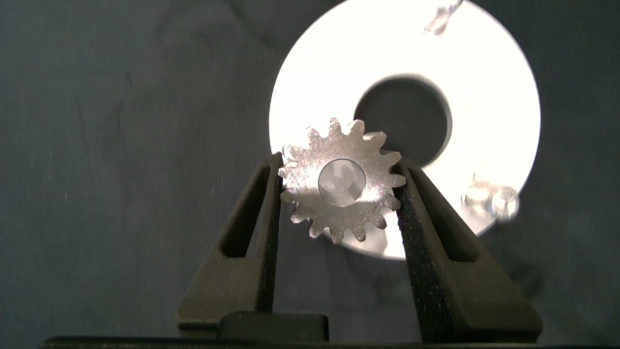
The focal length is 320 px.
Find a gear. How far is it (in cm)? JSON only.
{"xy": [356, 182], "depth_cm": 10.5}
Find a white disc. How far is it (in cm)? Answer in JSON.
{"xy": [366, 45], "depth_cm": 16.5}
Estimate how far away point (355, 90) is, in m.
0.166
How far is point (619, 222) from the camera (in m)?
0.166
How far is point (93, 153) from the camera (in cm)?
17.6
